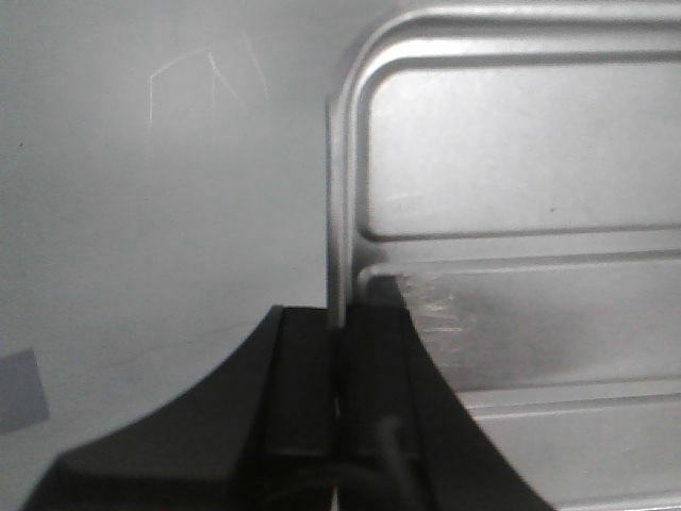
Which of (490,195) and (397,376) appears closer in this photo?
(397,376)

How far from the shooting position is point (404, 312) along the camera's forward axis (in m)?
0.117

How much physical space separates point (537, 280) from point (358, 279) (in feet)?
0.185

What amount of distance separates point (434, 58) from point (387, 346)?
0.061 m

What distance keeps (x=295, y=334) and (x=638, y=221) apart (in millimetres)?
89

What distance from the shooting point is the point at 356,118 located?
0.375 ft

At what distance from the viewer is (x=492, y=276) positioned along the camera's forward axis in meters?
0.143

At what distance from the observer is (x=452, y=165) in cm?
12.5

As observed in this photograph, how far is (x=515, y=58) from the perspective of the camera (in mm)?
114

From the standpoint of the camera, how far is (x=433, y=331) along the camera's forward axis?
0.144 meters

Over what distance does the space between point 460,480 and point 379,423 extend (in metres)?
0.017

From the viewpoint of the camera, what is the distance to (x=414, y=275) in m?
0.140

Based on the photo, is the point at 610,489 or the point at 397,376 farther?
the point at 610,489

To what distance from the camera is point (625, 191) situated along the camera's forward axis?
0.418ft

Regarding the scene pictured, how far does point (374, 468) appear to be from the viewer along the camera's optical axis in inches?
2.83

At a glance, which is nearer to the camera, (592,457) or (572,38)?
(572,38)

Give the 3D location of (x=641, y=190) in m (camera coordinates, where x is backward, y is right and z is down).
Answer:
(-0.126, 0.074, -0.010)

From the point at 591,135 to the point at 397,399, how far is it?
0.273 feet

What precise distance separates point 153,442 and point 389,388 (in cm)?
3.8

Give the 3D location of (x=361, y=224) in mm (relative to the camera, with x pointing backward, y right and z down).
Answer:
(-123, 8, -2)

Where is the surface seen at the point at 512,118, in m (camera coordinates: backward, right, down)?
(-0.121, 0.042, -0.026)
